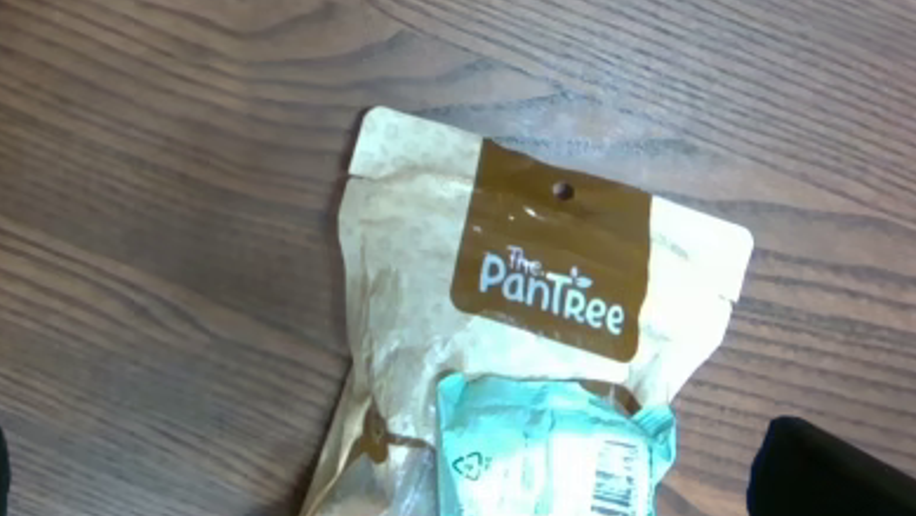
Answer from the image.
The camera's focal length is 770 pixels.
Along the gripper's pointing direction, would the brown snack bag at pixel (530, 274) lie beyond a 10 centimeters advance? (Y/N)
Y
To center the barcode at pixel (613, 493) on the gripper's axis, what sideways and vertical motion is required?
7.8 centimeters right, 11.7 centimeters down
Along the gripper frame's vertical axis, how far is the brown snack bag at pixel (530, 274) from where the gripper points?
6.8 centimeters down
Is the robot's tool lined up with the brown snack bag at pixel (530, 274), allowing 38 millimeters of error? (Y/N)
N
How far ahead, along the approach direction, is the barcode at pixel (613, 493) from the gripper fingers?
9.9 centimeters
